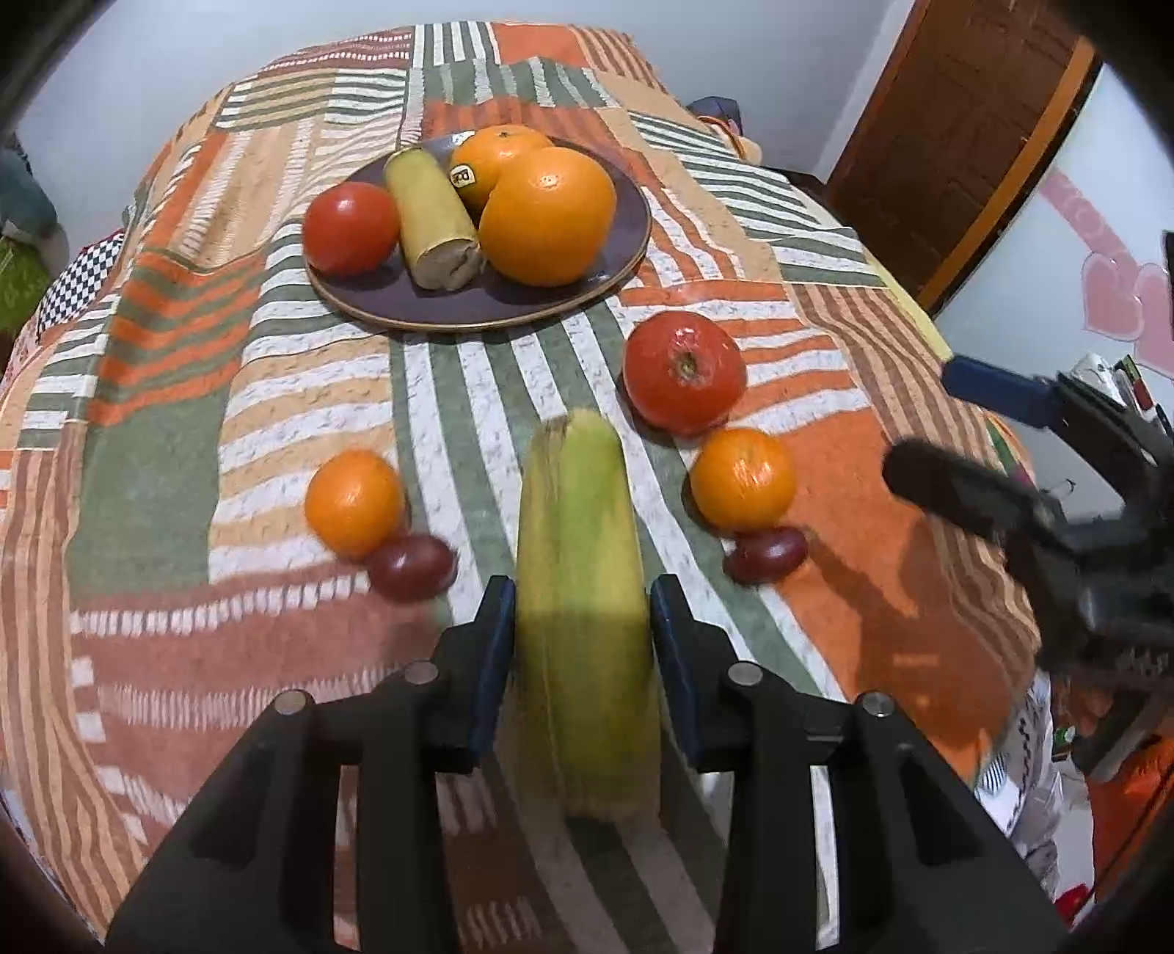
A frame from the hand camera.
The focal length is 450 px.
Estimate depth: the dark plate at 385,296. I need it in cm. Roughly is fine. Seen from the camera, the dark plate at 385,296 lies at a depth of 18 cm.
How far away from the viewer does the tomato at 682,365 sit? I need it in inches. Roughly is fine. The tomato at 682,365 lies at roughly 6 in from the camera.
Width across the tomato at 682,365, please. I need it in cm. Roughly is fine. The tomato at 682,365 is roughly 4 cm across.
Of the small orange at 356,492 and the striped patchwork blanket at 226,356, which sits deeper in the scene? As for the small orange at 356,492 and the striped patchwork blanket at 226,356, the farther away is the striped patchwork blanket.
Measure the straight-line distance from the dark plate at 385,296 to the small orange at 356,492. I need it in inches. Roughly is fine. Taking depth into account, the dark plate at 385,296 and the small orange at 356,492 are 4 in apart.
